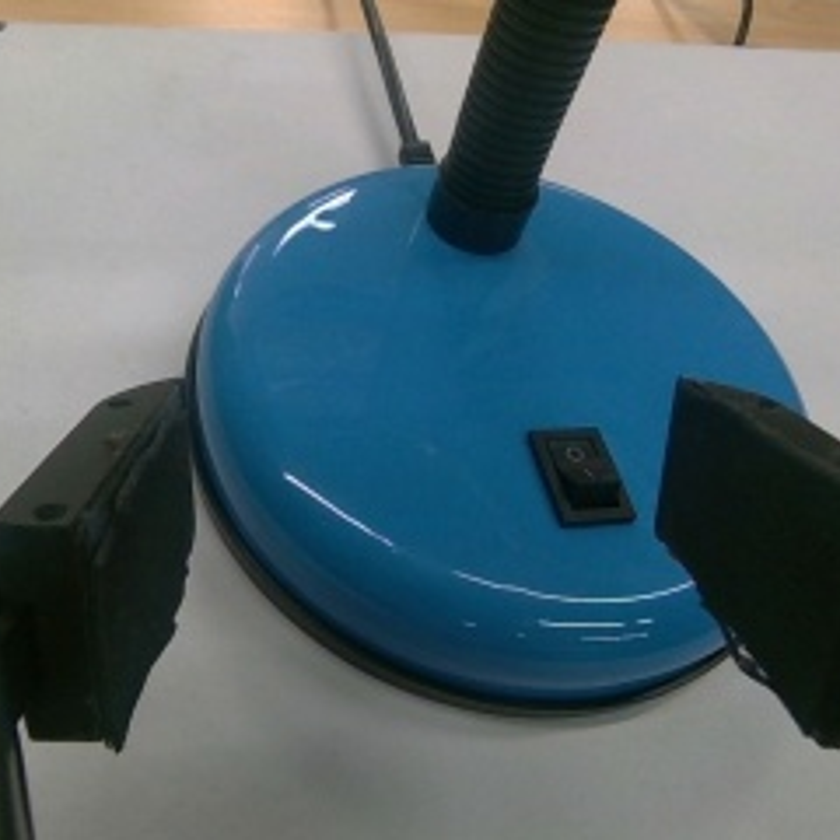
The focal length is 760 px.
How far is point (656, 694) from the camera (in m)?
0.144
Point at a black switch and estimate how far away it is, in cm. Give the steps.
Pixel: (579, 467)
Opposite edges: (564, 431), (599, 523)
Size in pixels = √((599 - 564)² + (523 - 431)²) = 98 px
True size ≈ 1.9 cm
Distance = focal length · true size / size in pixels = 760 · 1.9 / 98 = 14.7 cm
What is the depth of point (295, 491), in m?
0.138
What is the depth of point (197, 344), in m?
0.174
